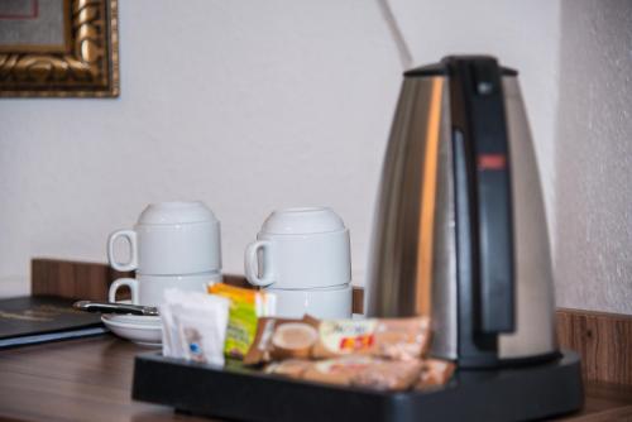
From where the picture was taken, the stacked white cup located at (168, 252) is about 5.2 ft away.
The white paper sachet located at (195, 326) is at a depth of 4.1 ft.
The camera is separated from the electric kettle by 3.9 ft.
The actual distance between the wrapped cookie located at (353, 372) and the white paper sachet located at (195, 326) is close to 0.5 ft.
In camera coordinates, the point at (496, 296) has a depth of 3.8 ft.
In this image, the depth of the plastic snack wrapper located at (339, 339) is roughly 3.9 ft.
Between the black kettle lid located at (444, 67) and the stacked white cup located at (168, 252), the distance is 1.5 ft.
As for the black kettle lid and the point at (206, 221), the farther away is the point at (206, 221).
